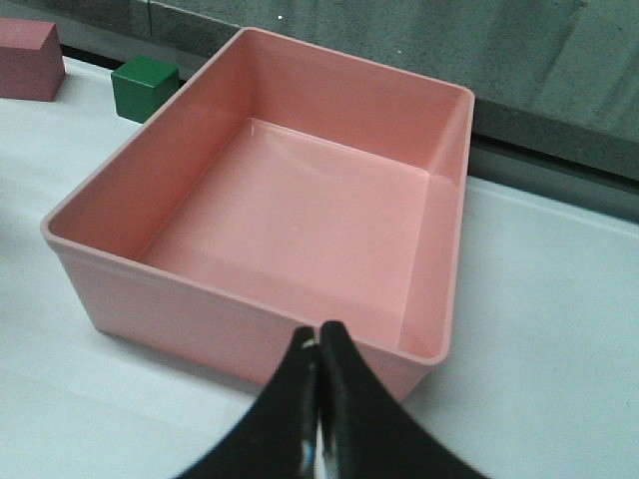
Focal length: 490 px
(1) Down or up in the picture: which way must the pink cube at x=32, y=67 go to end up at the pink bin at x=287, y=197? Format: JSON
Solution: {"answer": "down"}
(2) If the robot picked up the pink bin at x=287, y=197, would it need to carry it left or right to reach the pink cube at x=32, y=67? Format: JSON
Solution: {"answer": "left"}
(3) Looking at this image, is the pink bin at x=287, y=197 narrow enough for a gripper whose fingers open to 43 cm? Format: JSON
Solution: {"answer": true}
